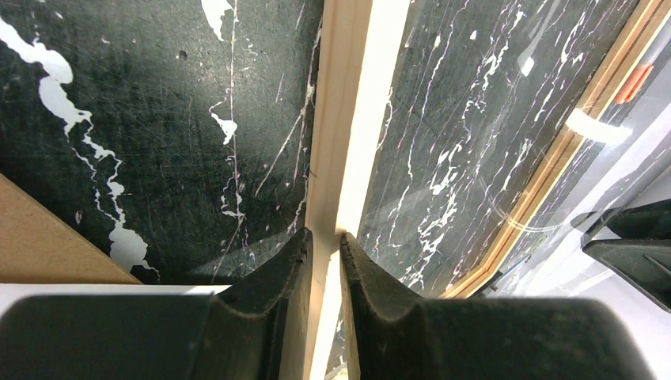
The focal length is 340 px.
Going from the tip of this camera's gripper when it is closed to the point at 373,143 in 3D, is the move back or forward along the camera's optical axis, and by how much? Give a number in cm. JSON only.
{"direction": "back", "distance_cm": 2.4}

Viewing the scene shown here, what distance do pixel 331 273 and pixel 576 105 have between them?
31.5 cm

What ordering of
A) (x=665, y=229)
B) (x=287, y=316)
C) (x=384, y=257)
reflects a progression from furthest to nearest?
1. (x=665, y=229)
2. (x=384, y=257)
3. (x=287, y=316)

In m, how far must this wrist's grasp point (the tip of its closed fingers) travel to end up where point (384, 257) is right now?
0.107

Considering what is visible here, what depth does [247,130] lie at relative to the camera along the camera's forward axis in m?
0.110

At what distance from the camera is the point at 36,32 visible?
0.066 meters

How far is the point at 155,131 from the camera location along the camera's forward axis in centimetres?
9.2

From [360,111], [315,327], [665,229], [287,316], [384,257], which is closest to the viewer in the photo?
[287,316]

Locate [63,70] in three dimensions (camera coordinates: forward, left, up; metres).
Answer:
(0.072, 0.057, 0.026)

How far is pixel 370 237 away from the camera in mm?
212

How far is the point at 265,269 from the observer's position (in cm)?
9.6

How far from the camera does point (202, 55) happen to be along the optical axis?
0.289ft

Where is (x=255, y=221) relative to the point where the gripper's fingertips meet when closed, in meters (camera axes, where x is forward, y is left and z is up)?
(-0.012, 0.027, 0.007)

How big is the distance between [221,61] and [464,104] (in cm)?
14.3

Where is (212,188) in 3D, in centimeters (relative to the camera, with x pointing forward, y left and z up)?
(11.5, 3.9, 0.2)

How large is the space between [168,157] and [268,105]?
34 millimetres

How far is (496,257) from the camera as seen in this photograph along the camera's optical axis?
1.550 feet

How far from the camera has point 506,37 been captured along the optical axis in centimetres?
17.6

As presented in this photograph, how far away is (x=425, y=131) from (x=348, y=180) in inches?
2.85

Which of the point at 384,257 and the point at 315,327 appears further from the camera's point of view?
the point at 384,257

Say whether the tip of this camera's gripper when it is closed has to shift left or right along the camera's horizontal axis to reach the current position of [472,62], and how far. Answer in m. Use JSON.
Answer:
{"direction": "right", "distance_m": 0.074}

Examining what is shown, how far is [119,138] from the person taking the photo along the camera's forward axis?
0.087 meters

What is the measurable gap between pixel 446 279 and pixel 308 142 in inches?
13.23

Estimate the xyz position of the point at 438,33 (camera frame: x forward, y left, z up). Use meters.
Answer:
(0.141, -0.046, 0.066)

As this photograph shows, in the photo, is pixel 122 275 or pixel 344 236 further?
pixel 344 236

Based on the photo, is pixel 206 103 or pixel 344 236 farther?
pixel 344 236

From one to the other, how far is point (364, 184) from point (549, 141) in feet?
0.986
